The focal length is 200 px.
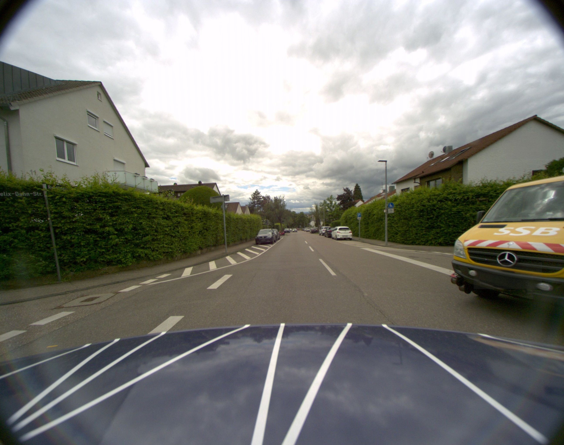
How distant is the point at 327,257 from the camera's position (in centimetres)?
1038

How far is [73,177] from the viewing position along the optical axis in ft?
40.8

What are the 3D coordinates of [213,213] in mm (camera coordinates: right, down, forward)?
(-4711, -736, 13456)

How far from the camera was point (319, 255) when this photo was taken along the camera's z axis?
11.3 m

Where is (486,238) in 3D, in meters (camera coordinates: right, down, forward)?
(3.92, 0.26, 3.82)

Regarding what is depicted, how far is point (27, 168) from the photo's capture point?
9.97 metres

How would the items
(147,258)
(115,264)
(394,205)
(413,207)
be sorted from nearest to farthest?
(115,264) → (147,258) → (413,207) → (394,205)

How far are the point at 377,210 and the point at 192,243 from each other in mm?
17457

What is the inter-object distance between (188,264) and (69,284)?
157 inches

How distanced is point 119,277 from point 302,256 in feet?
26.1

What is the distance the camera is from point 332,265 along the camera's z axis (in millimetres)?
8268

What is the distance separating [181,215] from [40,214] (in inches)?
179

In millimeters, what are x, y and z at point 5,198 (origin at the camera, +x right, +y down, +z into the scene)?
(-7091, -673, 5065)

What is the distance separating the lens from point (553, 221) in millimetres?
3867

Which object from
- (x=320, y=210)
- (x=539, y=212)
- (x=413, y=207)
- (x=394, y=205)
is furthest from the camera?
(x=320, y=210)

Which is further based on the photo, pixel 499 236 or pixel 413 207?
pixel 413 207

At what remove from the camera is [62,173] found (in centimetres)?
1172

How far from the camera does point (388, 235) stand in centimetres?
1658

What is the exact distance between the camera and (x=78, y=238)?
6.12 meters

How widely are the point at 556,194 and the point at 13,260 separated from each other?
479 inches

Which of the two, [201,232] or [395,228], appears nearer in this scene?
[201,232]

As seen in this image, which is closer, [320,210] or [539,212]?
[539,212]

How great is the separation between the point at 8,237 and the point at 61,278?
6.69ft
